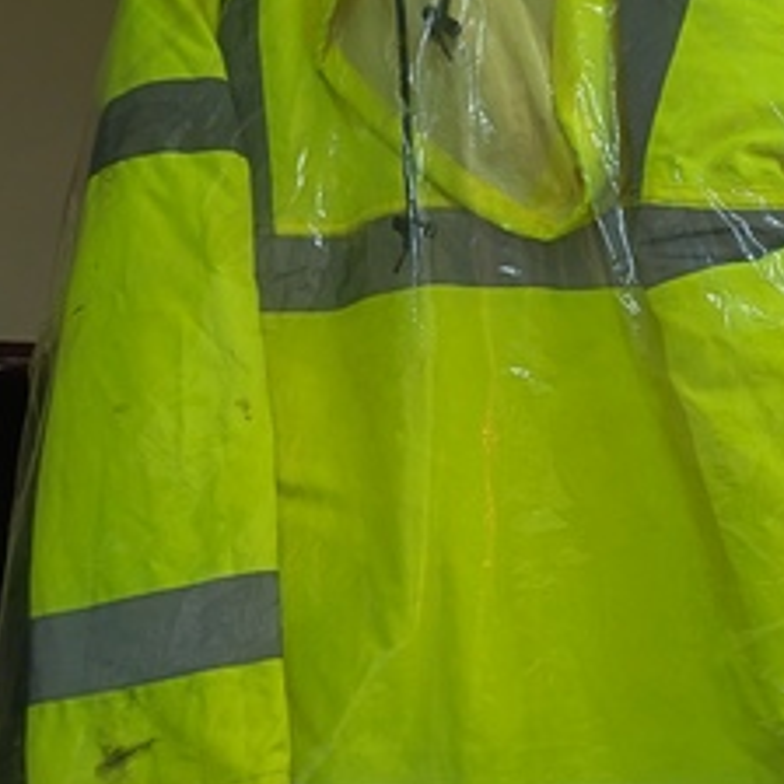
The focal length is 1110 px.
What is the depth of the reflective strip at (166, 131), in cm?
74.0
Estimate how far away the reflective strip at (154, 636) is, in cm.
66.5
